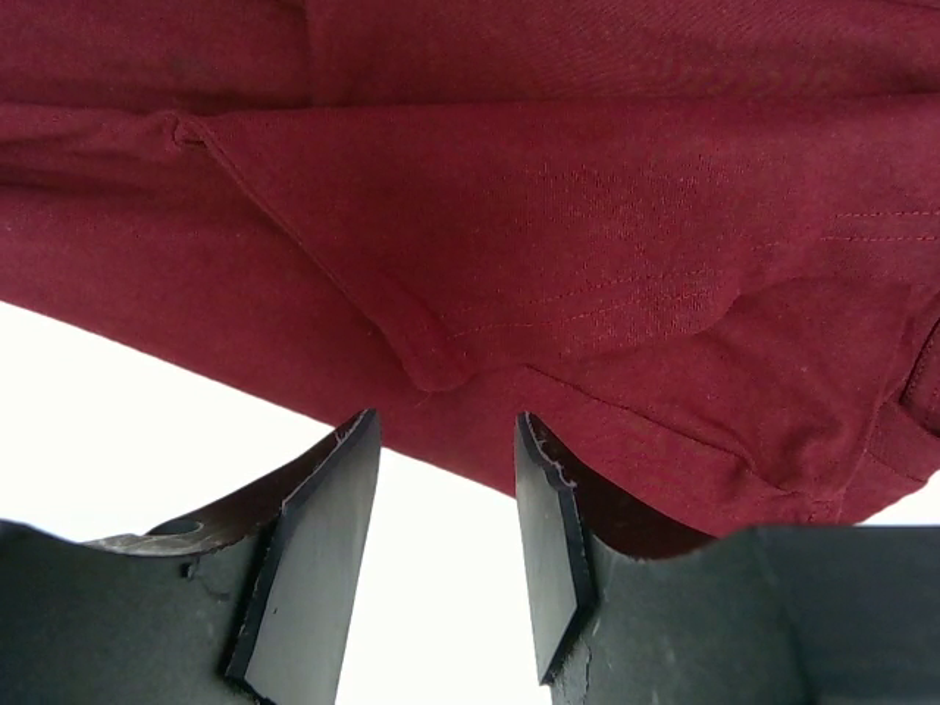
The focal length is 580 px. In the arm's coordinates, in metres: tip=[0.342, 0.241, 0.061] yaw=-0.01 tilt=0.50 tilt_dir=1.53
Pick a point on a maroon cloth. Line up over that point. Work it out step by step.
Maroon cloth: pixel (641, 223)
Where the gripper would land: (448, 376)
Gap right in the picture ≈ 0.054 m
Gap up in the picture ≈ 0.047 m
Picture right, in the arm's axes = (cos(yaw), sin(yaw)) = (cos(-0.01), sin(-0.01)) = (1.000, -0.010)
Picture up, in the arm's axes = (-sin(yaw), cos(yaw)) = (0.010, 1.000)
Move = gap right × picture right + gap up × picture up = 0.054 × (1.000, -0.010) + 0.047 × (0.010, 1.000) = (0.054, 0.046) m
Target = tip + move = (0.342, 0.241) + (0.054, 0.046) = (0.396, 0.287) m
Length of the move = √(0.054² + 0.046²) = 0.071 m
Already lined up (within 0.02 m)? 0.071 ≥ 0.02, so no
